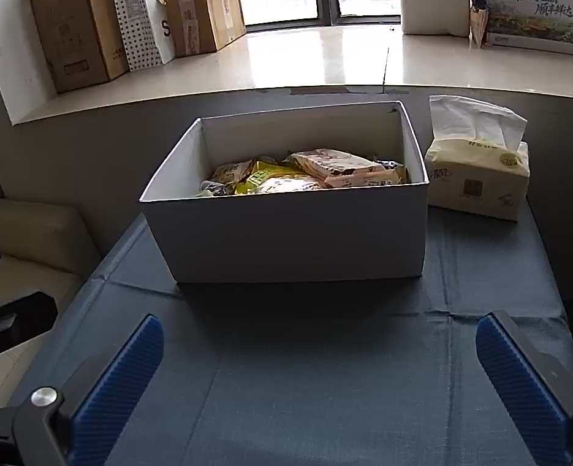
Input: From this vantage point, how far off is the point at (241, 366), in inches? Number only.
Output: 13.4
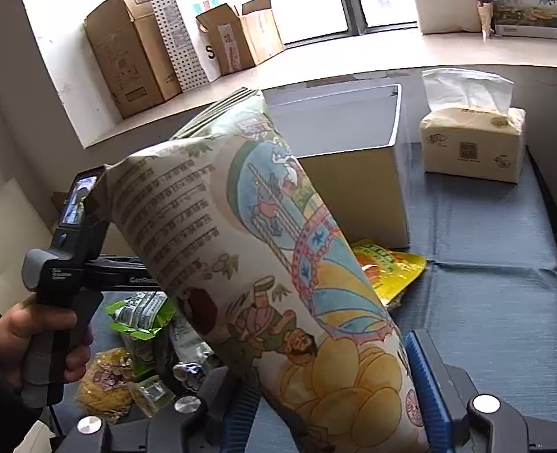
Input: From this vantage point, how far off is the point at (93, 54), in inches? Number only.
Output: 36.6
